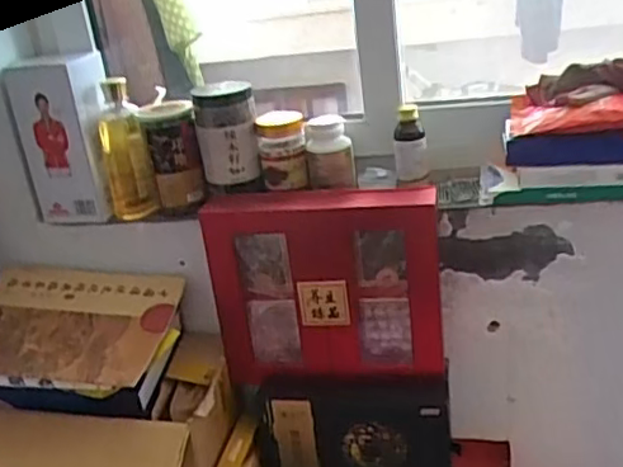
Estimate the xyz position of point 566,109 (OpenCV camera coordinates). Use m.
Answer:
(0.335, -0.163, 0.940)

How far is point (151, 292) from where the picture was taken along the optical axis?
1.10 meters

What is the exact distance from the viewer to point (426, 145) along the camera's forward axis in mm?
1038

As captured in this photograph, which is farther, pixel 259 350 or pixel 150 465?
pixel 259 350

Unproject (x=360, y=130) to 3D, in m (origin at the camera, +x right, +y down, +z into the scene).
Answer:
(0.074, -0.154, 1.076)

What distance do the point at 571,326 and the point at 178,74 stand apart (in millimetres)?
861

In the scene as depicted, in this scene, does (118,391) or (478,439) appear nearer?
(118,391)

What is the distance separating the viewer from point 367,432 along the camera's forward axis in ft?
3.41

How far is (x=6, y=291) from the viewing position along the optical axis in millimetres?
1116

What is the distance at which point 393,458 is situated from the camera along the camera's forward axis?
1.04 m

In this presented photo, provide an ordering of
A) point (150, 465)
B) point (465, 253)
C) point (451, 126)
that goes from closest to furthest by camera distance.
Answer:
point (150, 465), point (465, 253), point (451, 126)

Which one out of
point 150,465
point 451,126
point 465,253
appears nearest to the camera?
point 150,465

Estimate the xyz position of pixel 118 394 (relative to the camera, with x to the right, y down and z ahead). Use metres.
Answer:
(-0.252, 0.210, 0.957)

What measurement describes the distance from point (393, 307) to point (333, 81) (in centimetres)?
158.6

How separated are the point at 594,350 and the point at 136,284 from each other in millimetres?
693

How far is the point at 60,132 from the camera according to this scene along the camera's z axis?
3.447ft

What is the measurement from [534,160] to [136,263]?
61.6 cm

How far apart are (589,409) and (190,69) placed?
3.198 feet

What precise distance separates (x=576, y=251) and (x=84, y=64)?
2.495 feet

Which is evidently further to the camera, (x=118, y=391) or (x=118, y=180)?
(x=118, y=180)

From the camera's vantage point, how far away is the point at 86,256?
1.14m

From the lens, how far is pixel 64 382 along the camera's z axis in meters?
0.96

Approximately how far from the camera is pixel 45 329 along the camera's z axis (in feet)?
3.45
